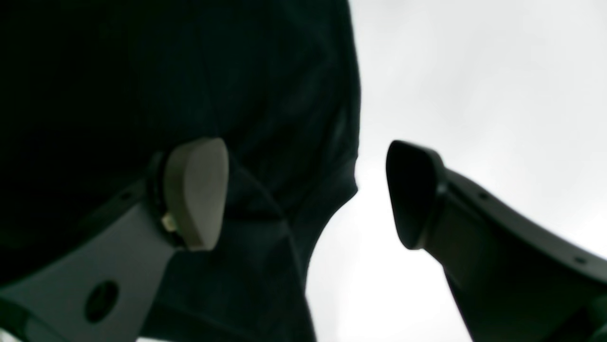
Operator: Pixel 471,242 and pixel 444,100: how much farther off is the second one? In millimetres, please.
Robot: about 155 mm
